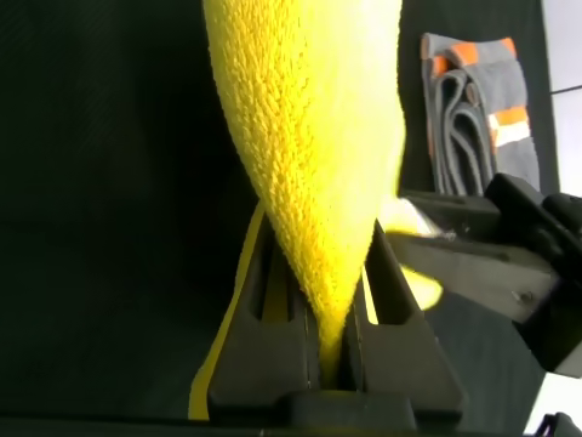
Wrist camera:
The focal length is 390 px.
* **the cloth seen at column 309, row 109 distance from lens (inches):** 2.8
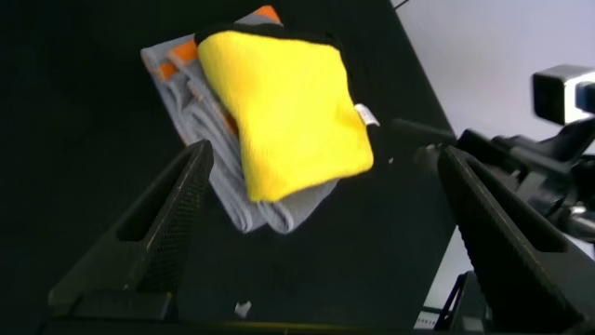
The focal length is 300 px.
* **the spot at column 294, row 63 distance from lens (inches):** 10.0
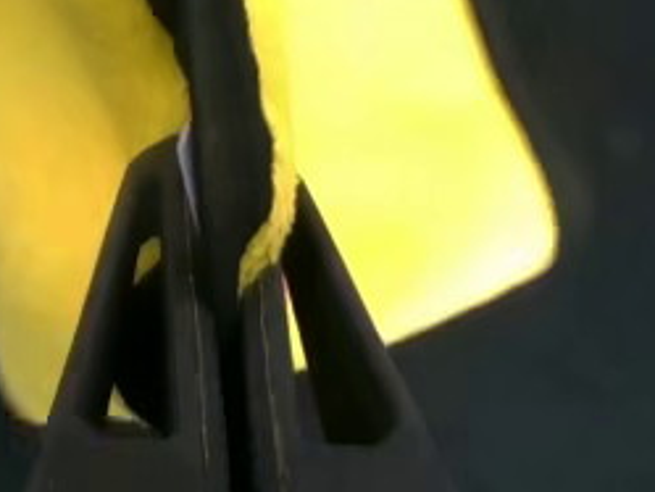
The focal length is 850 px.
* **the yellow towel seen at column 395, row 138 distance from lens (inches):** 9.2
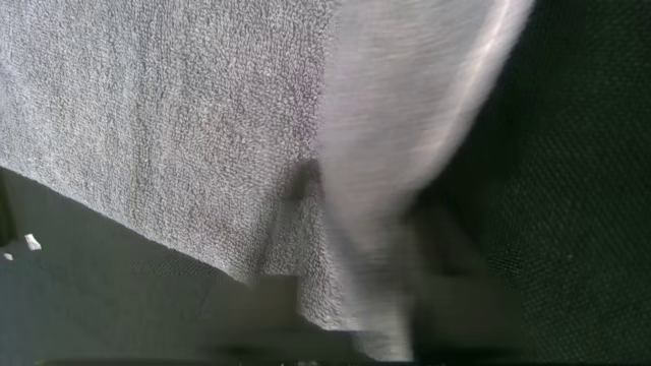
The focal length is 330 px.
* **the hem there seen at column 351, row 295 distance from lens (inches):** 4.7
